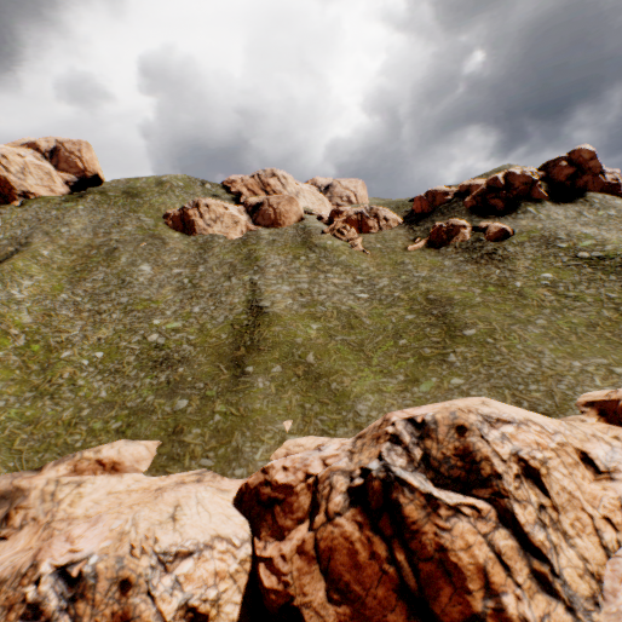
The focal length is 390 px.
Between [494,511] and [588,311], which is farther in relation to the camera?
[588,311]

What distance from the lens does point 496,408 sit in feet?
65.5

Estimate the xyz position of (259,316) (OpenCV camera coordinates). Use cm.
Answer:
(-570, 66, 4387)

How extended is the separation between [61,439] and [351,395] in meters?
24.3

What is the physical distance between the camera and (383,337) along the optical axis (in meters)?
38.7

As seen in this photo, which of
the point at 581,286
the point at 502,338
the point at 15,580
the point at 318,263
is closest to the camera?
the point at 15,580

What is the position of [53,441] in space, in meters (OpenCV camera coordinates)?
(-21.12, 10.76, 32.61)

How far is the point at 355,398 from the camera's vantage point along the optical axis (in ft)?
101

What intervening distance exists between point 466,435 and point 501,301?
25.7 meters

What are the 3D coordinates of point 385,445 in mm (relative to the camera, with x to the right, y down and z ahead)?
(3764, 6783, 19129)

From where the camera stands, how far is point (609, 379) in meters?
27.2

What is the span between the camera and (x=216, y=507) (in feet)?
67.0

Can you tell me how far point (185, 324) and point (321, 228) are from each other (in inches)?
1210

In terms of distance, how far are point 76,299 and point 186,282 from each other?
1363 centimetres

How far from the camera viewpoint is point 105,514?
63.0 feet

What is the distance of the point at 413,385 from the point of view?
31211mm

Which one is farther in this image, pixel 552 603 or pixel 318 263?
pixel 318 263

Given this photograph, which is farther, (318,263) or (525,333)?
(318,263)

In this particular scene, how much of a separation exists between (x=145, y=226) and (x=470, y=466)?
227 ft

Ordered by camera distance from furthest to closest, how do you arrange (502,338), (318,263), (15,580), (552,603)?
(318,263) > (502,338) > (15,580) > (552,603)

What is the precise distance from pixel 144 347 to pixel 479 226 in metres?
46.2

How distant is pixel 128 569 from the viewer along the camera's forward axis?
53.1ft

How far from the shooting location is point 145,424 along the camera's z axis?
33.0 meters
